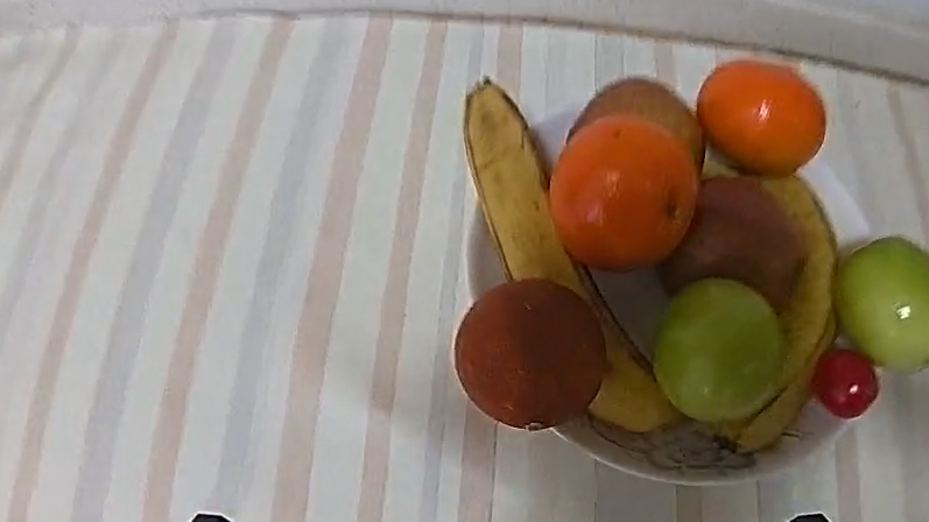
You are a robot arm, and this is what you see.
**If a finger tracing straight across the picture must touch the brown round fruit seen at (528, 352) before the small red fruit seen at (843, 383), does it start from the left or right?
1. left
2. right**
1. left

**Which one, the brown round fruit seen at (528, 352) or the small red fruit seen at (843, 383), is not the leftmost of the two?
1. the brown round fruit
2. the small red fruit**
2. the small red fruit

